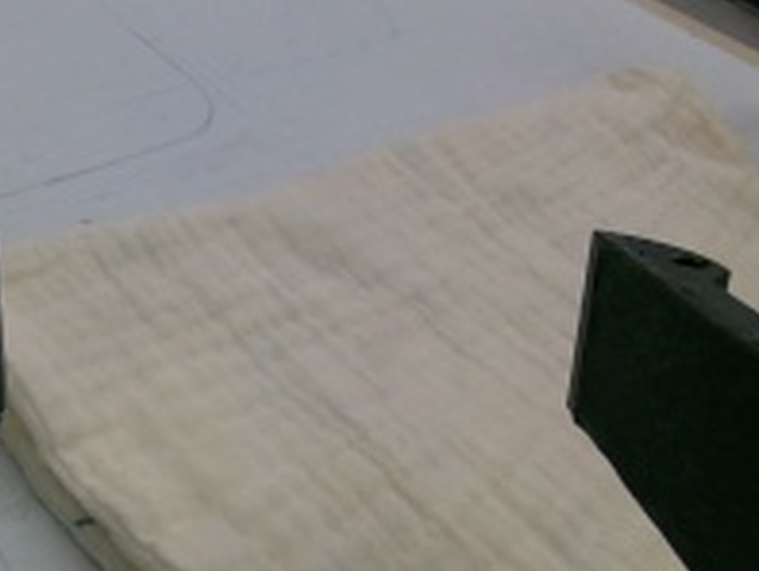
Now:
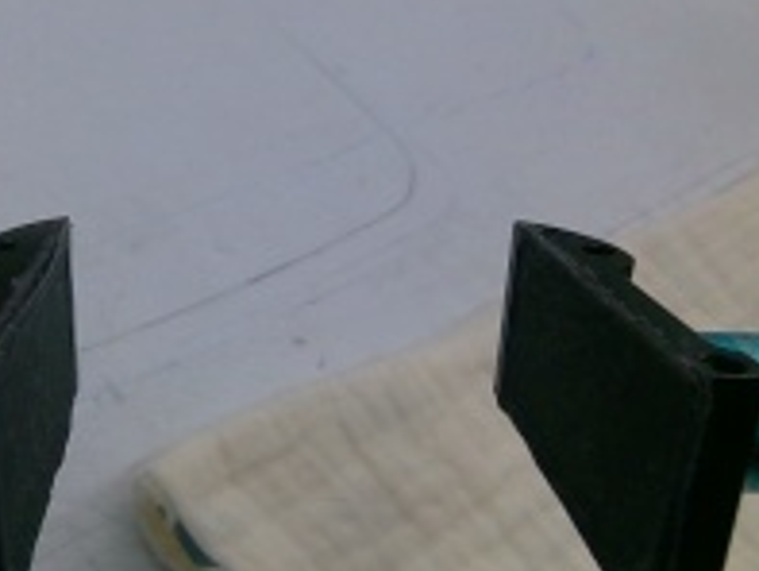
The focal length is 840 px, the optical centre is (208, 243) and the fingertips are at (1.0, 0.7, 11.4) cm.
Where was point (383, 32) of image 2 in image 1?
[204, 16]
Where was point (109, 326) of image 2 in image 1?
out of view
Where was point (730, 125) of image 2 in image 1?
[509, 81]
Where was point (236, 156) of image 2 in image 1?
[51, 97]
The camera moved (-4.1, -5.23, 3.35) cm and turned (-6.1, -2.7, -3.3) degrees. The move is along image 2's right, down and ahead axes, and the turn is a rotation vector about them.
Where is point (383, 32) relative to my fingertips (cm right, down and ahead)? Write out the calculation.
In image 1: (204, 16)
Lens distortion: small
With the camera's turn undone = (204, 16) rotated by (6.1, 2.7, 3.3) degrees = (260, -82)
Shift in x = 260 - 383 = -123 px
Pixels from centre = 260 - 208 = 52 px
Depth = (focal length * move right - pixels from centre * move ahead) / shift = (840 * (-4.1) - 52 * 3.35) / (-123) = (-3444 - 174.2) / (-123) = -3618.2 / (-123) = 29.4 cm
Right of the camera = (x - centre x) * depth / focal length = (383 - 208) * 29.4 / 840 = 6.1 cm
Down from the camera = (y - centre y) * depth / focal length = (32 - 243) * 29.4 / 840 = -7.4 cm
From the fingertips = (right, down, depth) - fingertips = (6.1, -7.4, 29.4) - (1.0, 0.7, 11.4) = (5.1, -8.1, 18.0) cm
Between the fingers? no
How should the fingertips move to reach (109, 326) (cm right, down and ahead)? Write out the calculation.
In image 1: out of view, so can't triangulate
Depth: about 17.7 cm
Right of the camera = (x - centre x) * depth / focal length = (109 - 208) * 17.7 / 840 = -2.1 cm
Down from the camera = (y - centre y) * depth / focal length = (326 - 243) * 17.7 / 840 = 1.7 cm
From the fingertips = (right, down, depth) - fingertips = (-2.1, 1.7, 17.7) - (1.0, 0.7, 11.4) = (-3.1, 1.0, 6.3) cm
Between the fingers? no
